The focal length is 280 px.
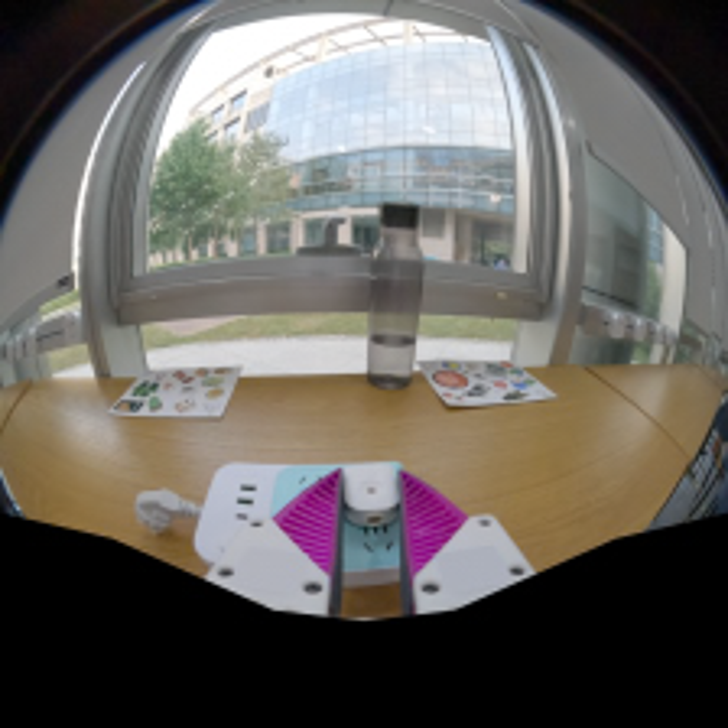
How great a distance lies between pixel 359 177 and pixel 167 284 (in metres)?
0.405

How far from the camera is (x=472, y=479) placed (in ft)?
0.797

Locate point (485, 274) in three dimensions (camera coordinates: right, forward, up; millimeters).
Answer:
(236, 501, 173)

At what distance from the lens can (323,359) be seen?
566mm

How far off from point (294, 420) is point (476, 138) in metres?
0.617

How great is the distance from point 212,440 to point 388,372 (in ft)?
0.802

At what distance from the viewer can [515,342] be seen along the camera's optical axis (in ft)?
2.098

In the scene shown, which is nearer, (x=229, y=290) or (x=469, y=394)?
(x=469, y=394)

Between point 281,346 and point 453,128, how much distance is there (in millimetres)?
576

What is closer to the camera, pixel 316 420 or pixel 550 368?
pixel 316 420

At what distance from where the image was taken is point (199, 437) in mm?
277

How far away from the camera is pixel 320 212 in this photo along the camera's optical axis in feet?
1.468

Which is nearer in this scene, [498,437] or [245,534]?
[245,534]

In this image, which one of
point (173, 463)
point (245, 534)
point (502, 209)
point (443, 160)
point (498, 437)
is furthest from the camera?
point (502, 209)

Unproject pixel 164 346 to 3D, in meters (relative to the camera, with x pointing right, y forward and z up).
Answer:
(-0.454, 0.525, 0.038)

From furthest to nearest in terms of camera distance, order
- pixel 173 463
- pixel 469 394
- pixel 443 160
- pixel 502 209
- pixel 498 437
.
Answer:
pixel 502 209, pixel 443 160, pixel 469 394, pixel 498 437, pixel 173 463

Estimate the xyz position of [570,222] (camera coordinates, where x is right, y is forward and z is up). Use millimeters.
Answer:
(408, 395, 279)

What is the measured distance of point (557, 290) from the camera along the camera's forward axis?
1.566 feet

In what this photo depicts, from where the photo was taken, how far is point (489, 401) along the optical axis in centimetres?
37.6

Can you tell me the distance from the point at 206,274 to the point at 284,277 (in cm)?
15.6

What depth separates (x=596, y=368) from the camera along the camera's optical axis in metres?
0.506

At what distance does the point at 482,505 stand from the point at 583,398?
13.14 inches

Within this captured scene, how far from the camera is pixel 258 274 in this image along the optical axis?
17.58 inches
